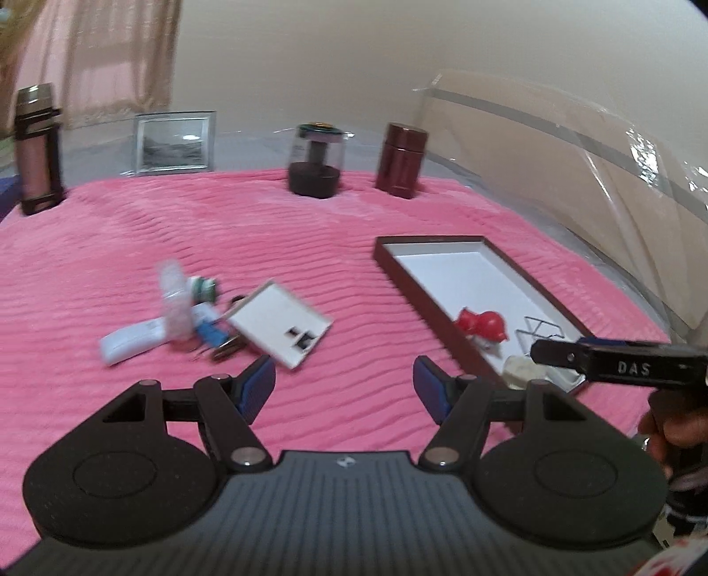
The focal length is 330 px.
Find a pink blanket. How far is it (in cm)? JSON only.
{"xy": [309, 247], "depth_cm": 50.3}
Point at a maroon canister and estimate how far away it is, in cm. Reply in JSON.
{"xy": [402, 160], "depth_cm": 79.2}
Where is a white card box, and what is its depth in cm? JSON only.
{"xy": [280, 330], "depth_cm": 33.8}
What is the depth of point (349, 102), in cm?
140.9
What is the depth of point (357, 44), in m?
1.25
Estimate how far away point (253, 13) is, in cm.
98.8
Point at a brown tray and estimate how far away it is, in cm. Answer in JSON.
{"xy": [442, 262], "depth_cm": 56.0}
